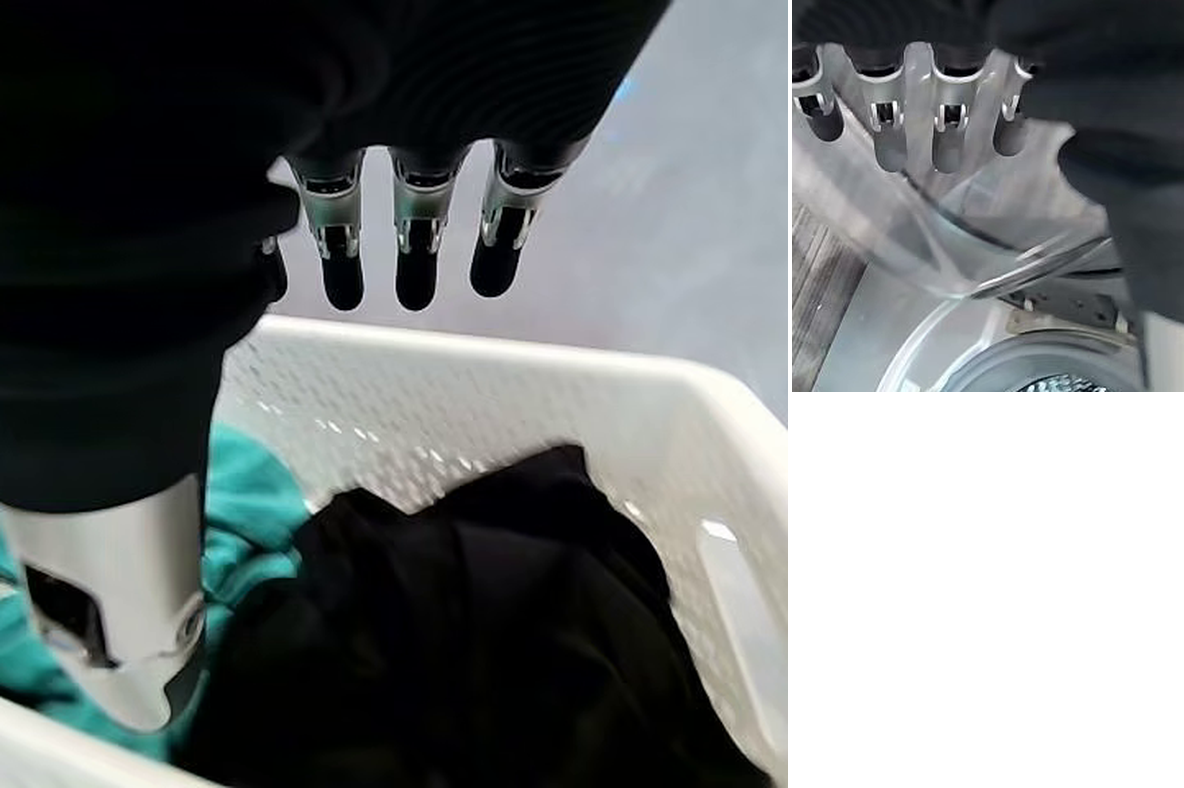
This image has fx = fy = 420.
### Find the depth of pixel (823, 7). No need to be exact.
~76mm

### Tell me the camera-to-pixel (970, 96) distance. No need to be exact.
~155mm

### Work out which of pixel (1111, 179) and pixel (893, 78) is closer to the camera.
pixel (1111, 179)

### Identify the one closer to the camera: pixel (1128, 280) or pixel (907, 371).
pixel (1128, 280)

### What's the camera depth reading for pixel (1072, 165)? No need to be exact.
~78mm

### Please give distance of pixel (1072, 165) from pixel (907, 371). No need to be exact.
~451mm

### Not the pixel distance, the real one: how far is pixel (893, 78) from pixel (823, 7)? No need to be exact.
~68mm

